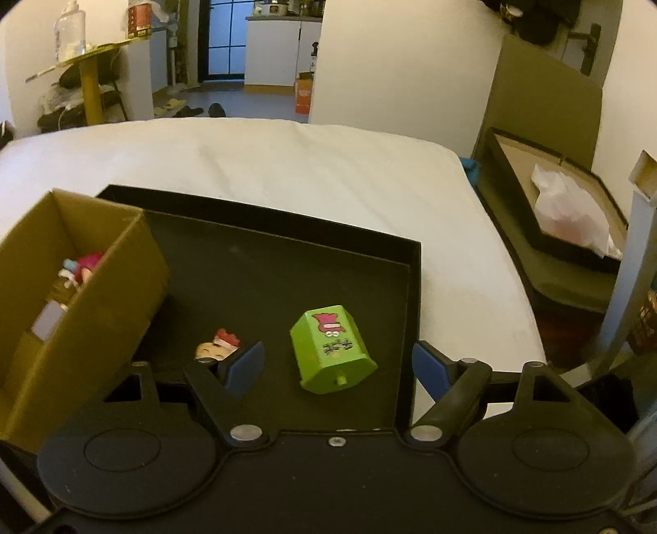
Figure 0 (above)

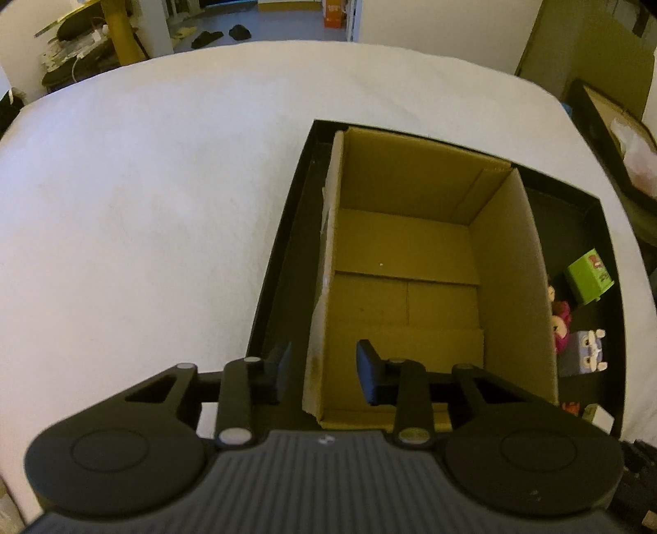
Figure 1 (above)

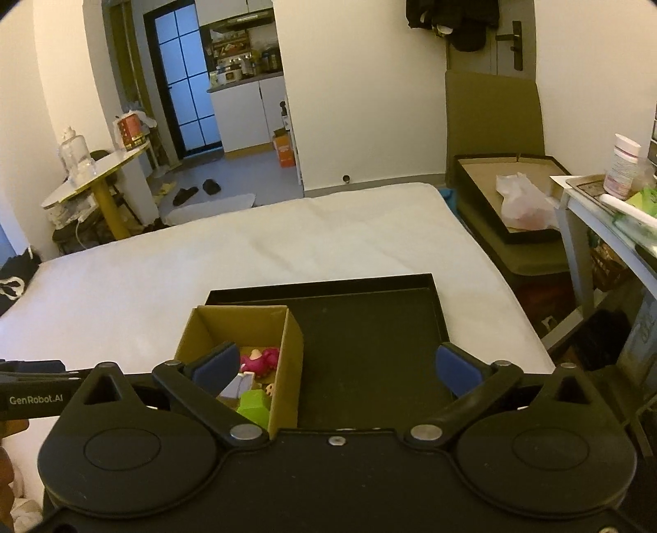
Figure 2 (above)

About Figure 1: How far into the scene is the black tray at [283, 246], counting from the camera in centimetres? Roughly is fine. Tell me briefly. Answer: Its depth is about 26 cm.
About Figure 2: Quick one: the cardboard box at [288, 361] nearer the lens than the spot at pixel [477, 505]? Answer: No
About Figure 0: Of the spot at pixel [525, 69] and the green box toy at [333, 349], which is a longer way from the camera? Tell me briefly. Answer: Farther: the spot at pixel [525, 69]
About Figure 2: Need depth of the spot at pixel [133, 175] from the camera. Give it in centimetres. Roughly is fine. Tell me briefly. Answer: The spot at pixel [133, 175] sits about 158 cm away.
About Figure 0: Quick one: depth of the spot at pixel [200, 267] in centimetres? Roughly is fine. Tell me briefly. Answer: Roughly 28 cm.
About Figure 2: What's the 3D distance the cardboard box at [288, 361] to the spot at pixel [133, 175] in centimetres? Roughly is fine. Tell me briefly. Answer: 189 cm
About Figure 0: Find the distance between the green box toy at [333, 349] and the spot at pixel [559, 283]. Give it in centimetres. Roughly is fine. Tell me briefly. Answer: Roughly 38 cm.
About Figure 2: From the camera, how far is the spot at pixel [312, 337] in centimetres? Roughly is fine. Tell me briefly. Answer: The camera is 47 cm from the spot at pixel [312, 337].
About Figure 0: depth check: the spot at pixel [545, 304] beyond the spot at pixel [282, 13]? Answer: No
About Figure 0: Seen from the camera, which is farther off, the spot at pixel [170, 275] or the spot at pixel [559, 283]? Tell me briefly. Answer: The spot at pixel [559, 283] is deeper.
